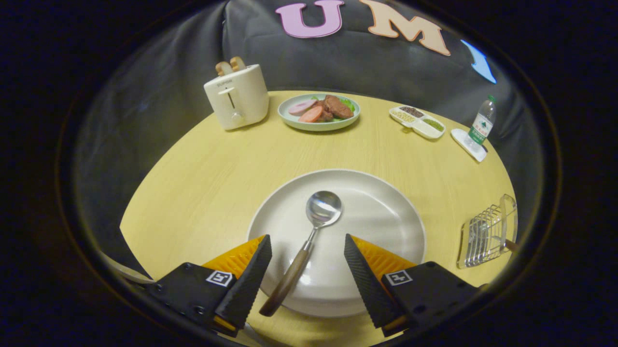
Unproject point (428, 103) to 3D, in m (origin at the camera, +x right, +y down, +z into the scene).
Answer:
(0.482, -0.363, 0.448)

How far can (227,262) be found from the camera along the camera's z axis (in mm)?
85

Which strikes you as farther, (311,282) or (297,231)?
(297,231)

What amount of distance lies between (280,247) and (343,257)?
0.078 metres

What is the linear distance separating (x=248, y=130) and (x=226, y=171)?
0.152 metres

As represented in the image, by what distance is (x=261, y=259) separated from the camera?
109mm

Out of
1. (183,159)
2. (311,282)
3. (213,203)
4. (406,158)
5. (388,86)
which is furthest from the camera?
(388,86)

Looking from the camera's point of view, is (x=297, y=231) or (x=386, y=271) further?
(x=297, y=231)

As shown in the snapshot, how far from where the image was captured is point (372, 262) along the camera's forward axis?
9.1cm

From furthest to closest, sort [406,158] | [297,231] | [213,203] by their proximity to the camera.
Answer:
[406,158] > [213,203] > [297,231]

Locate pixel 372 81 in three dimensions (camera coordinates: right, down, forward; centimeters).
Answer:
(24.2, -45.8, 48.6)

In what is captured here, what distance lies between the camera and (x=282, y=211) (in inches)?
8.10

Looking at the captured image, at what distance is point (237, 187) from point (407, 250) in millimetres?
280

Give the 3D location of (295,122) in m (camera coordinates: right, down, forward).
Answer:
(-0.036, -0.142, 0.321)

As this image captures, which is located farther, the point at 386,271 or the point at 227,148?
the point at 227,148

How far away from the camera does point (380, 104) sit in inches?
17.12

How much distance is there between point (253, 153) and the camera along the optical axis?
0.988 feet

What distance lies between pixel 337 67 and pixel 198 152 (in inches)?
24.19

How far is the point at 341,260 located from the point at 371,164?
186mm

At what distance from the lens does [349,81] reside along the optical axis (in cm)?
52.3

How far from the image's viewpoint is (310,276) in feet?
0.503

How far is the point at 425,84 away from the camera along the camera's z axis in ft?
1.248

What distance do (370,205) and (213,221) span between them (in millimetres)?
243
